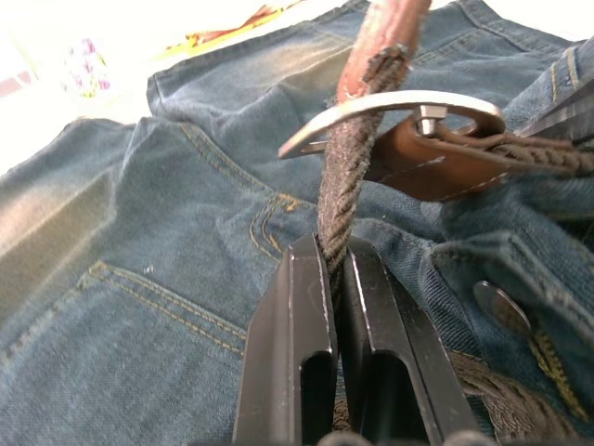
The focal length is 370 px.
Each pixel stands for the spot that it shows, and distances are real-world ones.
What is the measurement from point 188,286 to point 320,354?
5.27 inches

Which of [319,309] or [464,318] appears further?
[464,318]

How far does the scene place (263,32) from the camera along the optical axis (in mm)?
461

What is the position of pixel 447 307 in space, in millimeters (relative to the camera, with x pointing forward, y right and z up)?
(119, 49, -27)

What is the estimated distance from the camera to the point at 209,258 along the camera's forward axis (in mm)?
189

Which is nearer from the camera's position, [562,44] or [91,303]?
[91,303]

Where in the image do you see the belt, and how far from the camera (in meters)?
(345,195), 0.075 meters

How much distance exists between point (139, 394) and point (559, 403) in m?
0.143

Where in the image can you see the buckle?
(390, 106)

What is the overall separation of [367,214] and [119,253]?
141 mm

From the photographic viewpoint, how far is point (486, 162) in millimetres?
76

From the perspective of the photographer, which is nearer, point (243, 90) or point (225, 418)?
point (225, 418)

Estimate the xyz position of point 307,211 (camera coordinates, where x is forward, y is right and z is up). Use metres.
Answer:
(0.191, 0.006, 0.006)

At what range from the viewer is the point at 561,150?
8.5cm

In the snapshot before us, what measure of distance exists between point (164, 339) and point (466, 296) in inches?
4.93

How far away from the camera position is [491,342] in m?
0.101

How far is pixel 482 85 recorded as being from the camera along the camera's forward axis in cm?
24.9

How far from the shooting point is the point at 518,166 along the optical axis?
0.255ft

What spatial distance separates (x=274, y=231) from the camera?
186 mm
